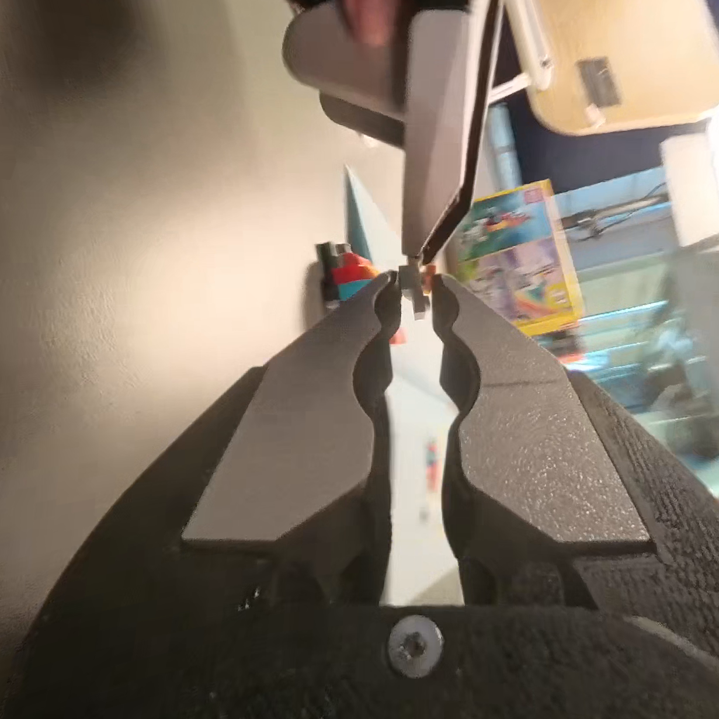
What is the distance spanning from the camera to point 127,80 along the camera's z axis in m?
0.134

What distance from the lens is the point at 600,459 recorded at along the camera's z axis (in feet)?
0.239

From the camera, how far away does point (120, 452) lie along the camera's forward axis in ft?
0.375

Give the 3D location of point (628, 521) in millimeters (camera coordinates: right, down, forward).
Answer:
(38, 23, 64)

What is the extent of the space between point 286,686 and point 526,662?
2.5cm

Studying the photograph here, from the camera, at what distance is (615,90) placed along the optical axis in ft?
1.626

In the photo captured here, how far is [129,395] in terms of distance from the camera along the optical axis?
11.9 centimetres

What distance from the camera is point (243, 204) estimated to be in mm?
177

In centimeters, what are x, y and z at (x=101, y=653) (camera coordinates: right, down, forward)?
(-2.8, 3.2, 6.1)

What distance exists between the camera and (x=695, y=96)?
48.2 cm

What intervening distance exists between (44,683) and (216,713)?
0.85 inches

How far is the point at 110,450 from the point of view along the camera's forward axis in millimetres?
112

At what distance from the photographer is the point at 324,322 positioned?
112mm

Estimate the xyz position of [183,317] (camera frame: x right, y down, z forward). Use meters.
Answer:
(-0.048, -0.013, 0.139)
